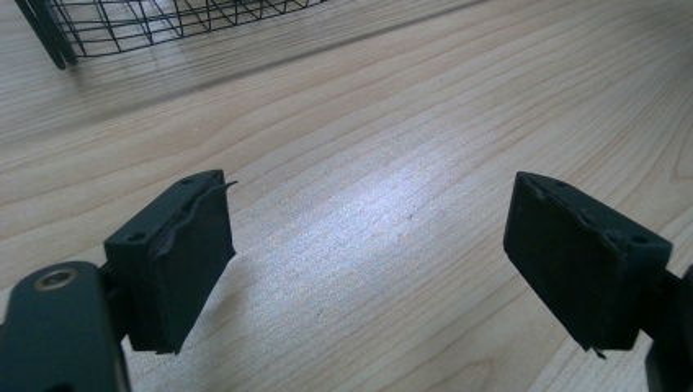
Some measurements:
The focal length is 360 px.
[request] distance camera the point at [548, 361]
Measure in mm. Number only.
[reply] 116
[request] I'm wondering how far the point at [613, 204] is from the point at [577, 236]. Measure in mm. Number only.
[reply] 107
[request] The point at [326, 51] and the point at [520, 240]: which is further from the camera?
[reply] point at [326, 51]
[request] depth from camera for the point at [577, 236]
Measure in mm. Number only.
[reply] 75
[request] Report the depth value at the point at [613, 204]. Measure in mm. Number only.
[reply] 156
